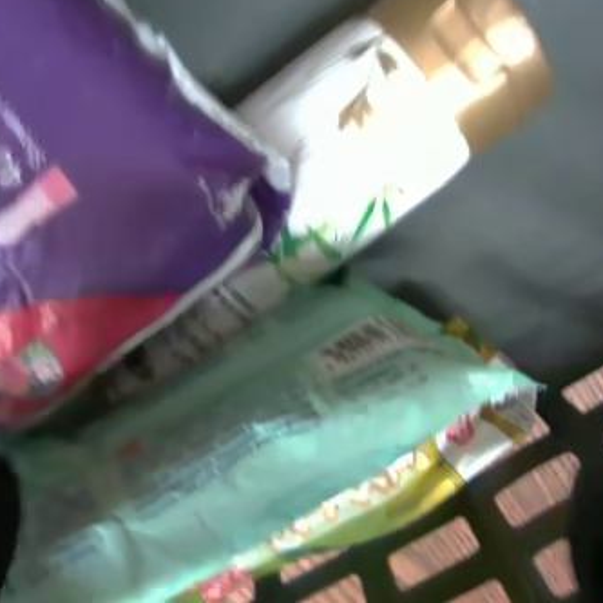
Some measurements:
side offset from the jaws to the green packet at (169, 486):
Left: 0.8 inches
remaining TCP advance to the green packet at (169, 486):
0.5 inches
